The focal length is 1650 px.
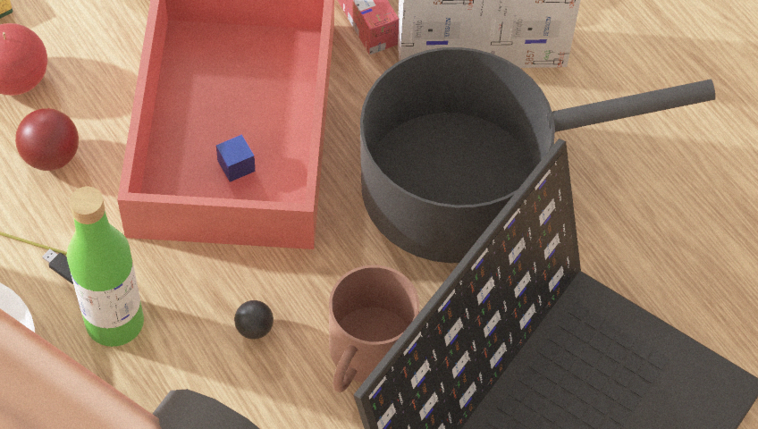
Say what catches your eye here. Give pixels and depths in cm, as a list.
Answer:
- ball [254,319]: 165.6 cm

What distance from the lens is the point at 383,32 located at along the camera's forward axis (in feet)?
6.092

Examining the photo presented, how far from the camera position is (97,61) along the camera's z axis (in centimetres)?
186.7

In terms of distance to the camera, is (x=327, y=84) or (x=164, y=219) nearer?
(x=164, y=219)

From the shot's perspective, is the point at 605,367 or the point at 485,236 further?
the point at 605,367

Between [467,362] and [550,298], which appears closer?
[467,362]

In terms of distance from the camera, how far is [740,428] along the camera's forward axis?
5.407 ft

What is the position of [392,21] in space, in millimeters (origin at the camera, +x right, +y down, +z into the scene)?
(15, -216, 1847)

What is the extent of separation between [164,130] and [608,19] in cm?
52.9

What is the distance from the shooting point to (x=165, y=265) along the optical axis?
1.730 m

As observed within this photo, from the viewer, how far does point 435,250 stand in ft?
5.645

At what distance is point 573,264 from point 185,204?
0.402m

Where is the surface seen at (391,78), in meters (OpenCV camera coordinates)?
(0.013, -0.143, 1.740)

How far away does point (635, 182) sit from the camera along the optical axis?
5.902ft

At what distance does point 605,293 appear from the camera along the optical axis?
5.615 feet

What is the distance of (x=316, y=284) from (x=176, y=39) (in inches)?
14.03

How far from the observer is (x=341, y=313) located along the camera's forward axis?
168.6cm

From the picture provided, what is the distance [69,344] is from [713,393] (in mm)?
651
